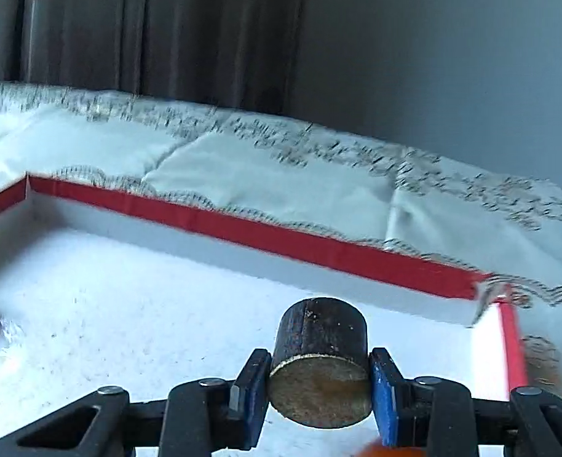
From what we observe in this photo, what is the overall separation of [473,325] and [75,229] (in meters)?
0.259

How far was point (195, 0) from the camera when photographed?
0.933 meters

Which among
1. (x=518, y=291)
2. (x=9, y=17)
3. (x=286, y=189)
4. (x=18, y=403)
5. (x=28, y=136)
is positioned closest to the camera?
(x=18, y=403)

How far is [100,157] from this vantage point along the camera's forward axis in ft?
1.309

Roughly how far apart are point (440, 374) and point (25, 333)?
0.214 metres

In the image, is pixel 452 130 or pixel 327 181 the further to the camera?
pixel 452 130

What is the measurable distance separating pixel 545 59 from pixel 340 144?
65.3 cm

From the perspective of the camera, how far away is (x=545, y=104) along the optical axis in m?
0.860

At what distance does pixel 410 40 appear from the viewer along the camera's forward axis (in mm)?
1005

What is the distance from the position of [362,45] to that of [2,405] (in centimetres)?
111.2

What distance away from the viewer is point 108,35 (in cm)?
80.1

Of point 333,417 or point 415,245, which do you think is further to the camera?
point 415,245

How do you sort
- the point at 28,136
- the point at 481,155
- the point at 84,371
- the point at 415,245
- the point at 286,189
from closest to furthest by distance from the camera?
the point at 84,371
the point at 415,245
the point at 286,189
the point at 28,136
the point at 481,155

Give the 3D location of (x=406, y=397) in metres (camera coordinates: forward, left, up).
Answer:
(0.092, -0.027, -0.036)

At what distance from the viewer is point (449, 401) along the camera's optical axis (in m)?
0.082

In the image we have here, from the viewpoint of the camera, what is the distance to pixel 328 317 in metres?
0.133

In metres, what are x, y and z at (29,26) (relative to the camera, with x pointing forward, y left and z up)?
(0.657, 0.440, 0.350)

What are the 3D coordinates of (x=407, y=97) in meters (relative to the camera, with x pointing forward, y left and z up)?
(1.057, -0.303, 0.320)

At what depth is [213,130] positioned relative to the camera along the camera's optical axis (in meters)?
0.489

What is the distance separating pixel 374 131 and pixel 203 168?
2.706 feet

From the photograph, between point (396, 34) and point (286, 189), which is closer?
point (286, 189)

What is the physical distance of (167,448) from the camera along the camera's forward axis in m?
0.069

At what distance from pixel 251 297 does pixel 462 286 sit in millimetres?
117
